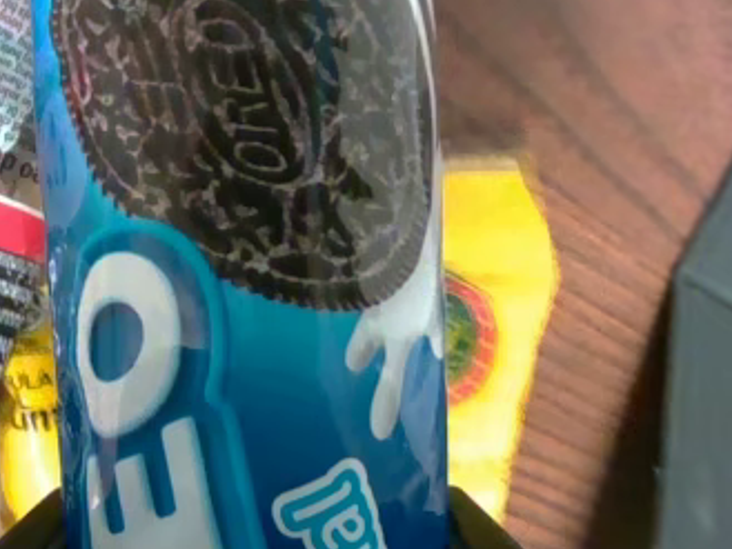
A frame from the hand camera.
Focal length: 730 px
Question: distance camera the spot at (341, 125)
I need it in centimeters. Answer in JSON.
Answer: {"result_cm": 6.9}

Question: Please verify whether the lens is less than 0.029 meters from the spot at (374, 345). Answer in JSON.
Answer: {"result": false}

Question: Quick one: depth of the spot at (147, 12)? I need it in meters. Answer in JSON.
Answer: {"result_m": 0.065}

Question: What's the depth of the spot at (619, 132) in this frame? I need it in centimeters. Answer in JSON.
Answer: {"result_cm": 18.9}

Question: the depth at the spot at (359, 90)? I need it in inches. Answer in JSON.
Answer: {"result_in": 2.8}

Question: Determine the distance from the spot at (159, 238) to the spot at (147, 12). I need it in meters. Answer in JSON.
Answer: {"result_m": 0.021}

